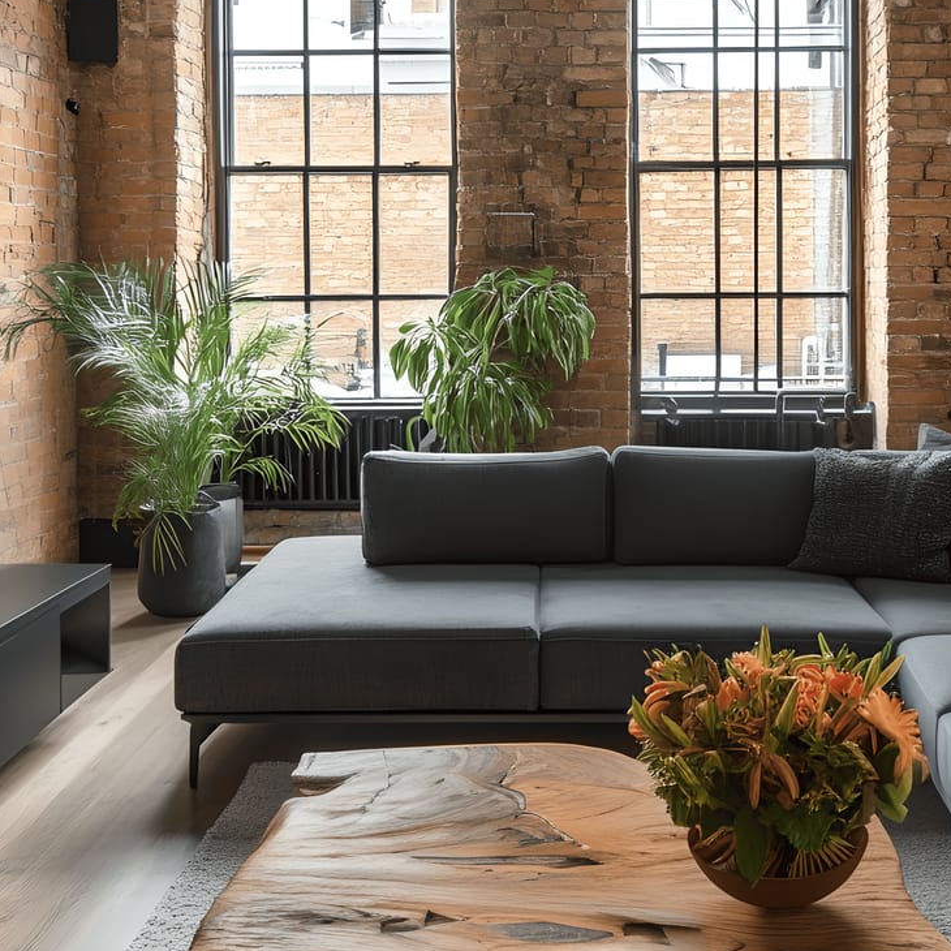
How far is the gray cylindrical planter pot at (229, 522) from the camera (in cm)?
559.8
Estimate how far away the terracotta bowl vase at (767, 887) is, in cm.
191.2
